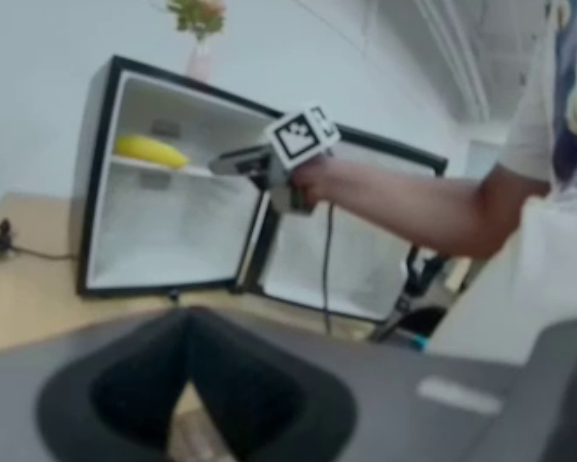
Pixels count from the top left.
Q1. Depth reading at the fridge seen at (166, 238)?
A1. 28.1 inches

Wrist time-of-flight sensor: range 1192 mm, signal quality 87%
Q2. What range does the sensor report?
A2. The sensor reports a range of 1192 mm.

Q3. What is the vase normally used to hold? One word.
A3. Flowers

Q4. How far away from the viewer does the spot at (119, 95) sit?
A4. 12.7 inches

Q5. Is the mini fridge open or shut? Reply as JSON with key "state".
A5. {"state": "open"}

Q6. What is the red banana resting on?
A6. The banana is actually yellow, and it is resting on a shelf in the fridge.

